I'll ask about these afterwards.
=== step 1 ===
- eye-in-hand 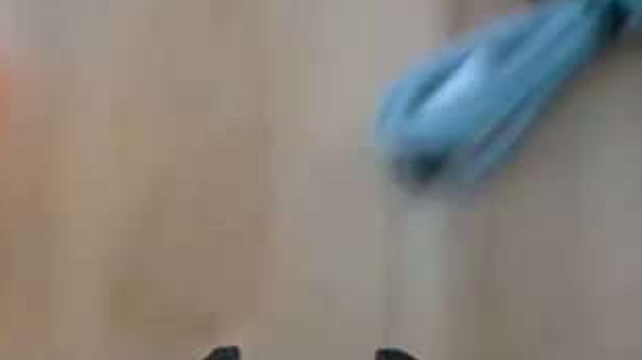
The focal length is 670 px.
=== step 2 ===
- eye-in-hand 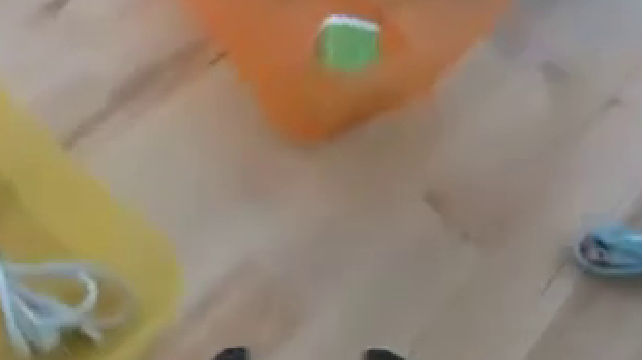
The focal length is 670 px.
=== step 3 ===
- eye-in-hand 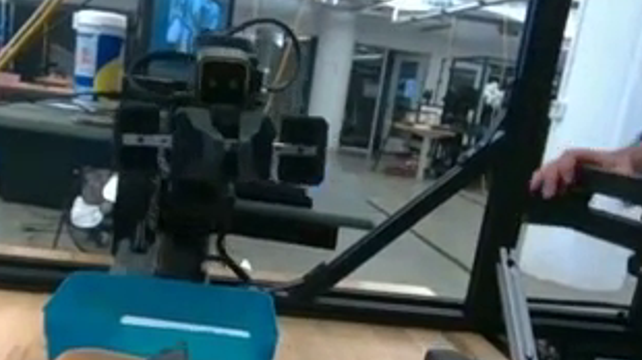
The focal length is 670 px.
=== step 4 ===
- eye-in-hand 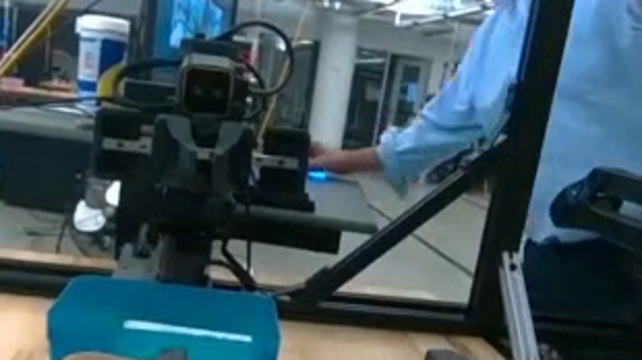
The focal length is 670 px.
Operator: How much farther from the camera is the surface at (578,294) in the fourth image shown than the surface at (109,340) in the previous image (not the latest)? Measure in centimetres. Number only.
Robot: 36.6
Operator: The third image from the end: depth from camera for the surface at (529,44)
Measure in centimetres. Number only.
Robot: 44.4
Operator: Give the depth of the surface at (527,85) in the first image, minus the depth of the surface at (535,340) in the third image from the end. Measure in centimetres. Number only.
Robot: -18.2
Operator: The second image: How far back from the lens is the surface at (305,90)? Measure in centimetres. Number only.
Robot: 34.1
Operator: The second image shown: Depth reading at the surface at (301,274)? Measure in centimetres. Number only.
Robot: 31.8
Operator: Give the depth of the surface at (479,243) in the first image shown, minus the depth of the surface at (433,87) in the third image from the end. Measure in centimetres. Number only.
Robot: -24.0
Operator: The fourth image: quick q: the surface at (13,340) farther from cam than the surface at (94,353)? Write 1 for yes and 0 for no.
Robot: 1
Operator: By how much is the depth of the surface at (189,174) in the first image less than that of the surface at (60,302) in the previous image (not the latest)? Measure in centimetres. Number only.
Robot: 30.1
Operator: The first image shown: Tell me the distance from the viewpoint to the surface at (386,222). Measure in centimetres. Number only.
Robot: 16.8
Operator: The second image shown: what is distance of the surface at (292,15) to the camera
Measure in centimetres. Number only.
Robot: 40.1
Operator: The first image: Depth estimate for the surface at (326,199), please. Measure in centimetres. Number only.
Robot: 17.1
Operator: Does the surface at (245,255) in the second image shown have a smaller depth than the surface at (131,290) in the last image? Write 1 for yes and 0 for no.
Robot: 1
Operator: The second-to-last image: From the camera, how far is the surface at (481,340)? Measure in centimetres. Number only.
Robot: 72.7
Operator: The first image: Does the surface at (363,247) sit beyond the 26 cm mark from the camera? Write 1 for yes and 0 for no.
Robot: 0
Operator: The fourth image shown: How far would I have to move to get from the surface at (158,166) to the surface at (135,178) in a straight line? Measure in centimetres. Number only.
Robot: 2.6
